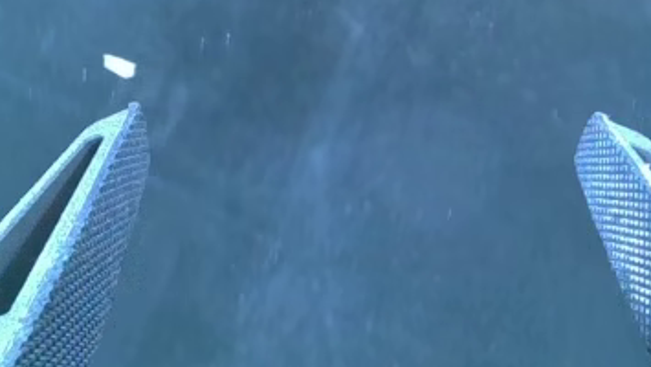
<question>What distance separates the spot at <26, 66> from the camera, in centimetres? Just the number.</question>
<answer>39.7</answer>
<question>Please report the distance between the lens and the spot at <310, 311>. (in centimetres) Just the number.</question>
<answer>37.7</answer>
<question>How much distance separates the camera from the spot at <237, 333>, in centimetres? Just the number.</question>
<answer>37.4</answer>
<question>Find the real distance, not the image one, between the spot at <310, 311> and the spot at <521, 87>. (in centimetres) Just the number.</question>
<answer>20.4</answer>
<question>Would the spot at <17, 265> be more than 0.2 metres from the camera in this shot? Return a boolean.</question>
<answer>false</answer>
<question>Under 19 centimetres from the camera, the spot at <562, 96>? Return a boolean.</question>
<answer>false</answer>
